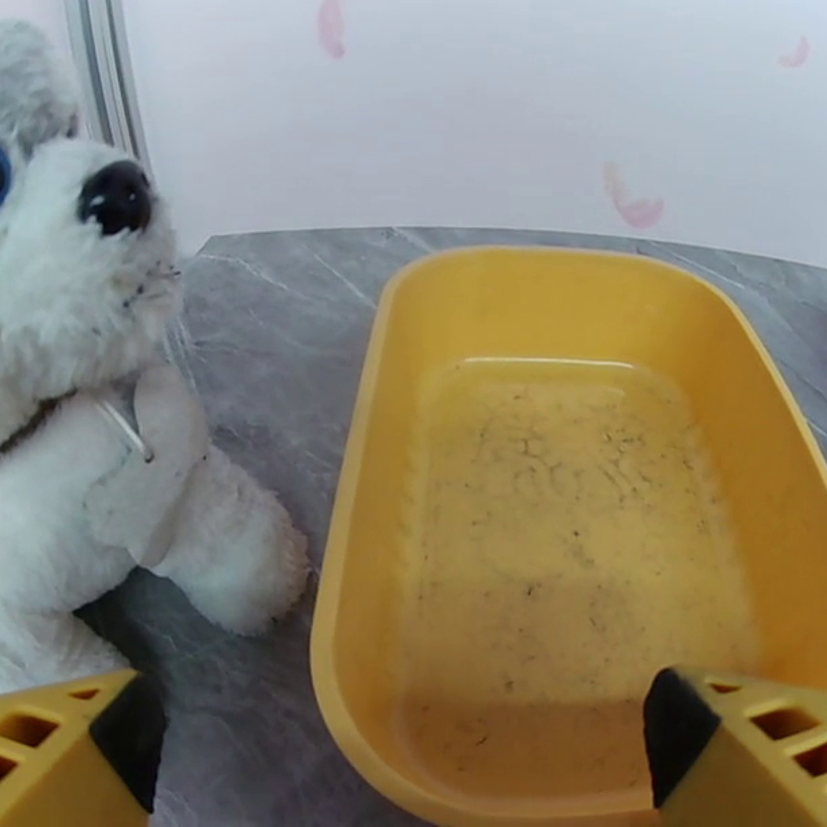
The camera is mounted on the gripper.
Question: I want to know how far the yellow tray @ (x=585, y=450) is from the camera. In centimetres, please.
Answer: Roughly 25.1 cm from the viewpoint.

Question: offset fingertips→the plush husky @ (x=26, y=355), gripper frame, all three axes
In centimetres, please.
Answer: It needs 7.8 cm left, 5.3 cm up and 3.3 cm forward.

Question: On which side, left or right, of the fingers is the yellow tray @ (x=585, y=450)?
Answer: That's right.

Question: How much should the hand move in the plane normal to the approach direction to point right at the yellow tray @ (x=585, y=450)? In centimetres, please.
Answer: The in-plane displacement from the gripper axis to the yellow tray @ (x=585, y=450) amounts to 8.0 cm right and 4.1 cm down.

